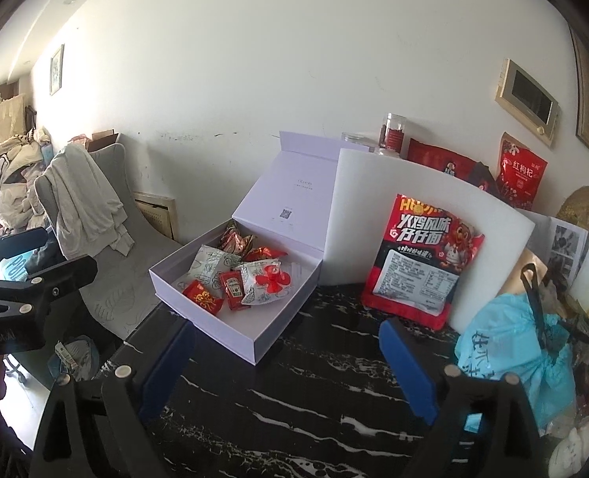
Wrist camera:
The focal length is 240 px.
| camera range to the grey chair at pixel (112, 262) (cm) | 71.5 |
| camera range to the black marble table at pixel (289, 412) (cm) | 24.1 |
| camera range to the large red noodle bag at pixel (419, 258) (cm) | 34.0 |
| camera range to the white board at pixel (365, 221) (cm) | 37.5 |
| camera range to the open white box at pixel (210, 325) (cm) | 30.4 |
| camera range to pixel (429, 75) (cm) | 43.8 |
